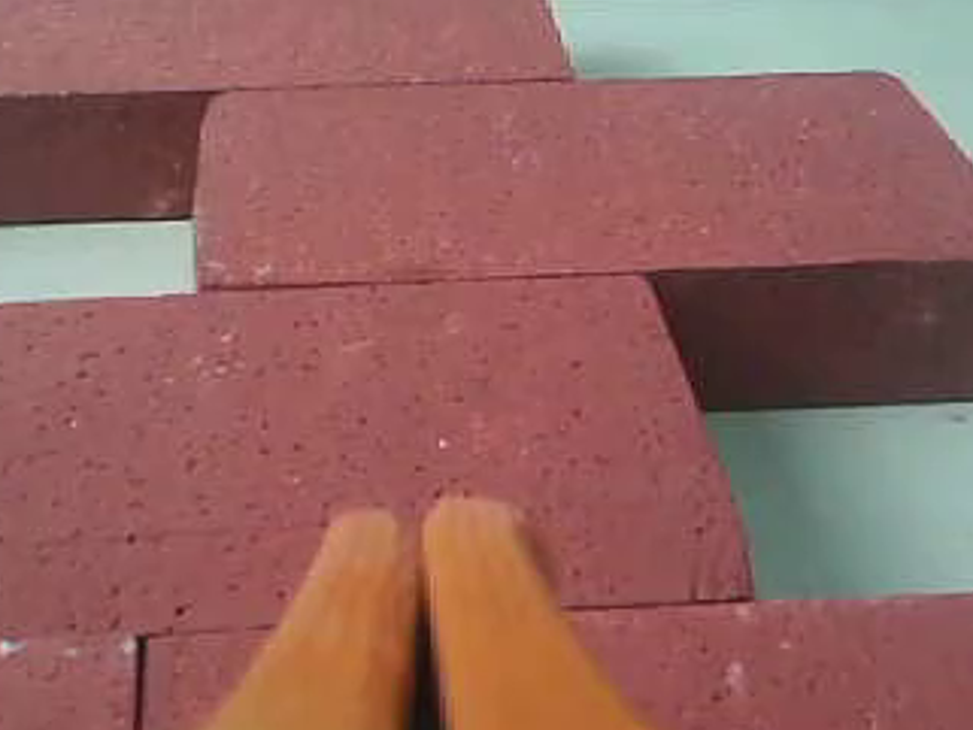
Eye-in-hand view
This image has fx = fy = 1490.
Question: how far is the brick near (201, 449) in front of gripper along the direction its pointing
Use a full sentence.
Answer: The gripper's remaining advance to be level with the brick near (201, 449) is 0.198 meters.

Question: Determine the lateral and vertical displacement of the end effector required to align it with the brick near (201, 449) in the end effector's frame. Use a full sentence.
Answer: In the tool frame, pointing the fingers straight at the brick near (201, 449) calls for a shift of 0.050 meters to the left and 0.094 meters down.

